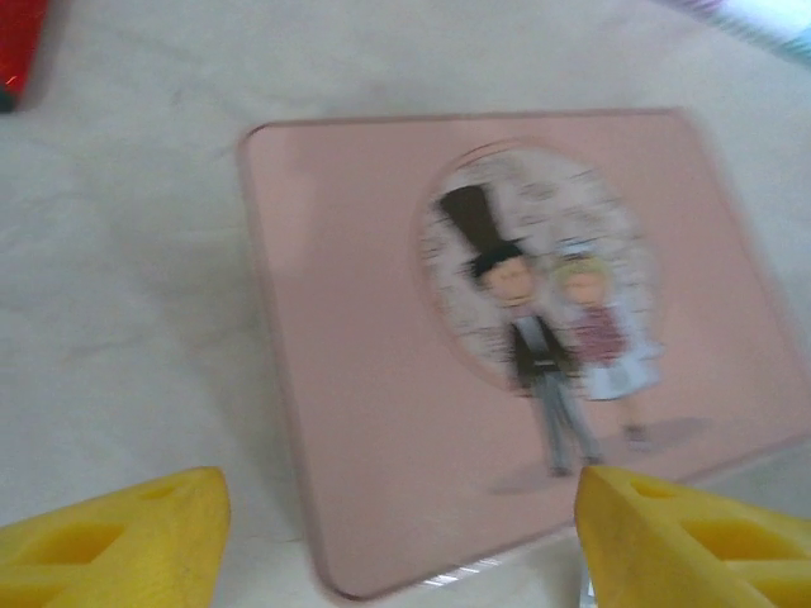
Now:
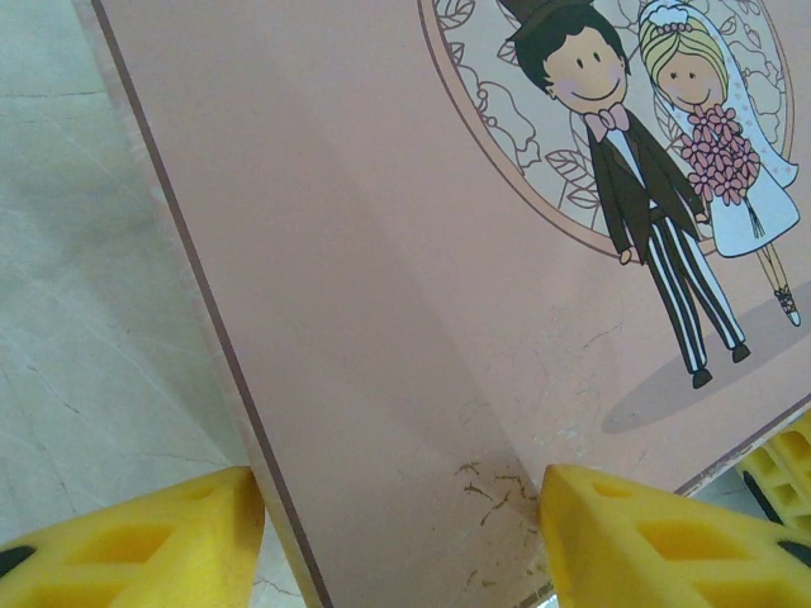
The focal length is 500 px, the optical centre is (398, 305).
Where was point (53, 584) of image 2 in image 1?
on the gripper
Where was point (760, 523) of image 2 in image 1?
on the gripper
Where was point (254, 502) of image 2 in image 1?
on the gripper
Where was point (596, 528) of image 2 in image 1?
on the gripper
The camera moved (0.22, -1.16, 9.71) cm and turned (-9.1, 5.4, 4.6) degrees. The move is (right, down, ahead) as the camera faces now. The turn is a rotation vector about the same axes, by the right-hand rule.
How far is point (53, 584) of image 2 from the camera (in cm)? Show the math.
Match in image 1: it moves with the camera, so can't triangulate
Depth by eye ≈ 5.7 cm
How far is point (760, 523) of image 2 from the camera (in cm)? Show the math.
Match in image 1: it moves with the camera, so can't triangulate
Depth by eye ≈ 6.8 cm
